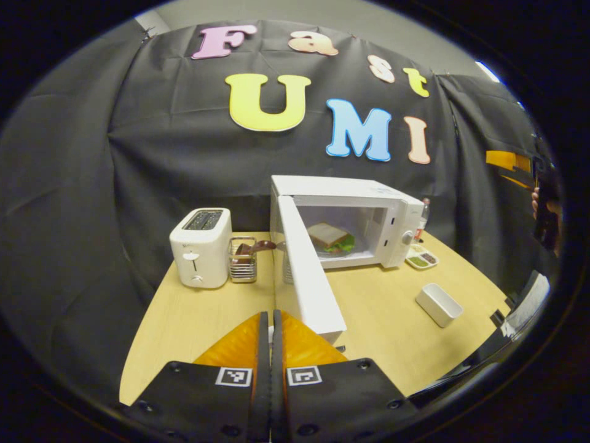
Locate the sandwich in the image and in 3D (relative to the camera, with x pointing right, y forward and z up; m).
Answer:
(330, 237), at (0.118, 0.643, -0.058)

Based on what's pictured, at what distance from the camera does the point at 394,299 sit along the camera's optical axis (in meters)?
0.473

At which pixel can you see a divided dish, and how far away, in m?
(422,259), 0.671 m

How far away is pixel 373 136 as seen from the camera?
81.5cm

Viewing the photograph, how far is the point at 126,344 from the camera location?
0.443m

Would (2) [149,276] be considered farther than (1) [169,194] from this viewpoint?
Yes

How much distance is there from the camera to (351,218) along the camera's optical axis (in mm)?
767

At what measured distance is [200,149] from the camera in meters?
0.630

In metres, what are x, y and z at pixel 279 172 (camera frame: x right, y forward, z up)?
(-0.059, 0.763, 0.222)

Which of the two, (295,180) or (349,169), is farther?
(349,169)

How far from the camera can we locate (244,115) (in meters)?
0.638

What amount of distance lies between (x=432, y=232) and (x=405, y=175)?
451 mm

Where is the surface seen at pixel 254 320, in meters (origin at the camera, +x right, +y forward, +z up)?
(-0.026, 0.121, -0.080)

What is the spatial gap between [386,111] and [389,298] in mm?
945

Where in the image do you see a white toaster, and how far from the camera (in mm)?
(201, 246), 400 mm

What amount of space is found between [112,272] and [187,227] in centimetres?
49.1

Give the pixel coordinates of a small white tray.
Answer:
(439, 303)

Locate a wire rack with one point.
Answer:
[243,264]

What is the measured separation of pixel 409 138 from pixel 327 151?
0.527 m

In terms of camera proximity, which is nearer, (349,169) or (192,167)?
(192,167)

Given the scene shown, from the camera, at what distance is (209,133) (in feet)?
2.030

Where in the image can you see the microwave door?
[308, 283]

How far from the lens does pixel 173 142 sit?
0.583 m
